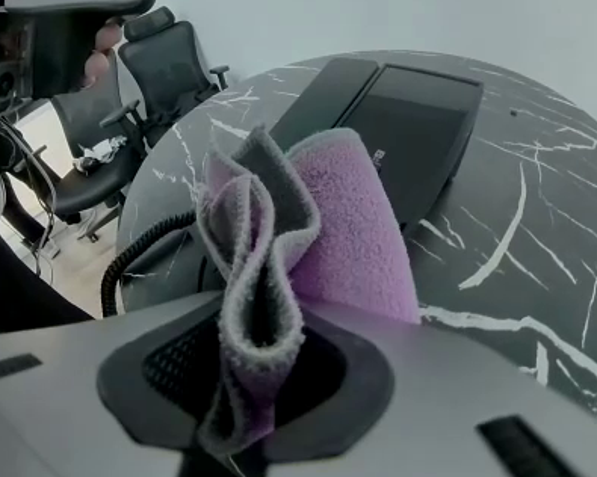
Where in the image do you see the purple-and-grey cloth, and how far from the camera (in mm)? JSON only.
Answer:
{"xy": [328, 213], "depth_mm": 108}

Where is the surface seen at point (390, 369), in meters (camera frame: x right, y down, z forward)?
(0.025, 0.035, 0.060)

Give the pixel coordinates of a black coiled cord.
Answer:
(138, 248)

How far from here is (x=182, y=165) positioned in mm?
262

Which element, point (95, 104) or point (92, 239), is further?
point (92, 239)

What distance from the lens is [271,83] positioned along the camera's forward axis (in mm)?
421

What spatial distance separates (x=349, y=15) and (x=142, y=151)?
3.573 feet

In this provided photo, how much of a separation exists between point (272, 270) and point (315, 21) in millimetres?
906

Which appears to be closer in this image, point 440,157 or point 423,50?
point 440,157

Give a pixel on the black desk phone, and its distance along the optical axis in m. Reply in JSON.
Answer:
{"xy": [402, 123], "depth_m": 0.122}

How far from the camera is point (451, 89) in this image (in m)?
0.11

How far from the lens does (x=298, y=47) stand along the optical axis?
702mm

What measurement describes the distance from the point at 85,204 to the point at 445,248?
1173 mm

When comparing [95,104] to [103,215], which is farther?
[103,215]

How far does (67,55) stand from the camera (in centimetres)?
5.9

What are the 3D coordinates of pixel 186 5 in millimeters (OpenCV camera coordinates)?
(-629, -1409, 818)

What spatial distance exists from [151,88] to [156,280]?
144.8cm

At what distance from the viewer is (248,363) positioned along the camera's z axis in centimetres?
7.3

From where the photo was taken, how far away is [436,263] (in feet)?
0.53

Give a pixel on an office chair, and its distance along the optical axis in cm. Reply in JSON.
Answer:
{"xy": [167, 62], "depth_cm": 95.7}

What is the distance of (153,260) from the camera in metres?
0.18
